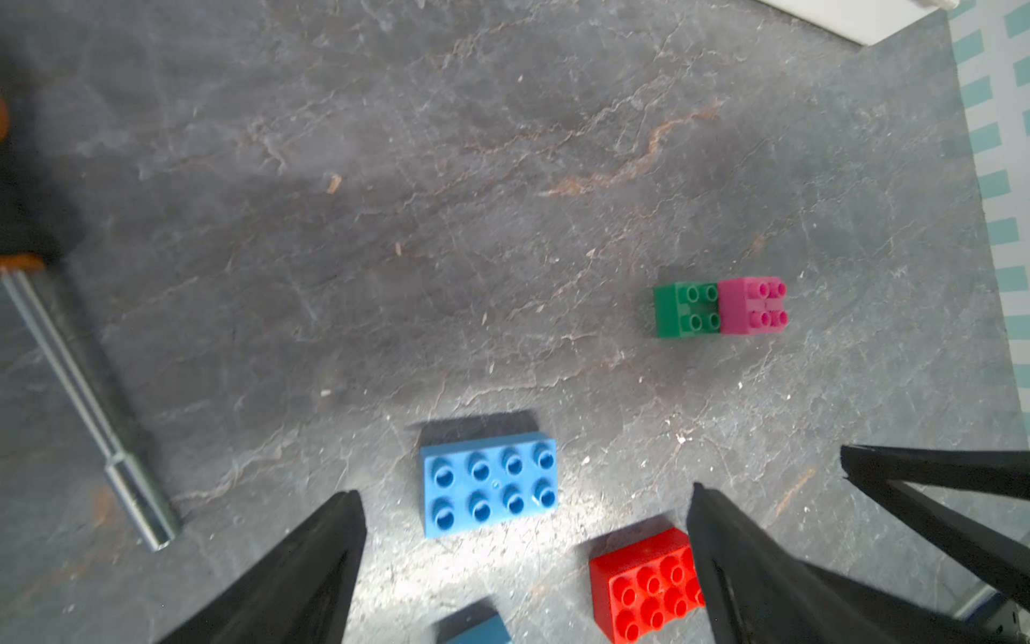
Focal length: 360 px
- Suppose the short pink brick at pixel [752, 312] gets flicked horizontally so it leaves the picture as soon as possible. Does it go left or right?
- right
- If a laser pointer held at the short pink brick at pixel [752, 312] put its dot on the short blue brick at pixel [488, 479], in which direction across the image was it shining, left or right?
- left
- If something were placed exactly halfway between the short blue brick at pixel [488, 479] and the long green brick at pixel [684, 300], would it appear to the right of the short blue brick at pixel [488, 479]?
- yes
